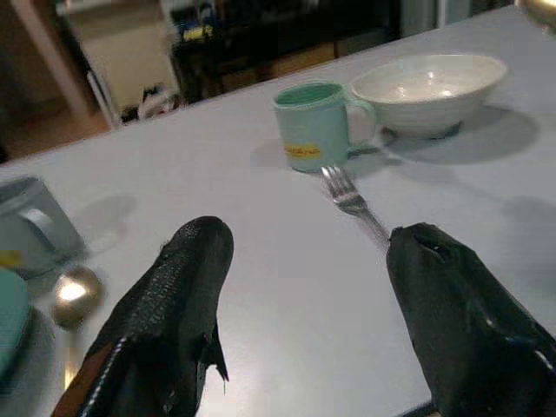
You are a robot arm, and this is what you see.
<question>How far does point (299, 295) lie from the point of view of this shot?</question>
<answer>10.2 inches</answer>
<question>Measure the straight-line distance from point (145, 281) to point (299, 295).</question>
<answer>7.9 inches</answer>
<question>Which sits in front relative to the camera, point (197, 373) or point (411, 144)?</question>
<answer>Point (197, 373)</answer>
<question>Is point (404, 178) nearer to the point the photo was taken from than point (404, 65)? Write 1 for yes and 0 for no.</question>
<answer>1</answer>
